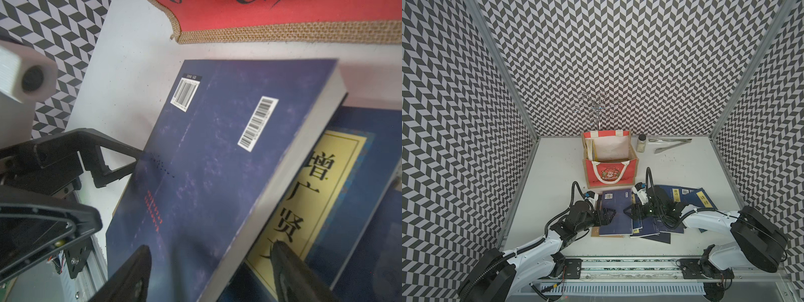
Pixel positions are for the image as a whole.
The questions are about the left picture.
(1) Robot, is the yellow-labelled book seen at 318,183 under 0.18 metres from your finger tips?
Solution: yes
